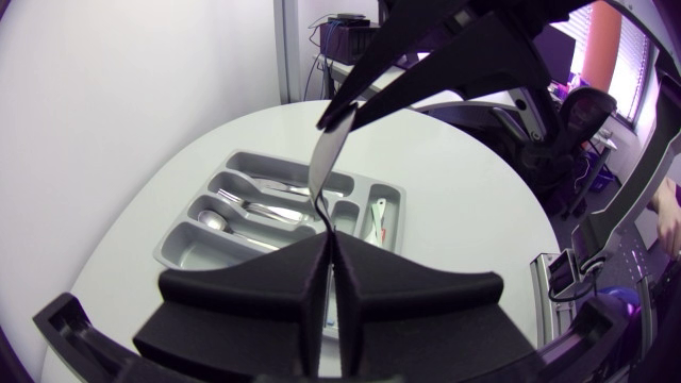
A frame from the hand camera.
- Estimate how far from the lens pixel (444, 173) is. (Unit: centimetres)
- That's 51.1 cm.
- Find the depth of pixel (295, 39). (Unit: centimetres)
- It's about 66.0 cm away.
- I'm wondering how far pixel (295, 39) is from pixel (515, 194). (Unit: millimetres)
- Around 751 mm, point to point.
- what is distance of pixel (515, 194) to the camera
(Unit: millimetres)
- Approximately 457 mm.
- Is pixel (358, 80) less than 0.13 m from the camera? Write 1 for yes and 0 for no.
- 1
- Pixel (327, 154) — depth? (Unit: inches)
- Depth: 3.0 in.
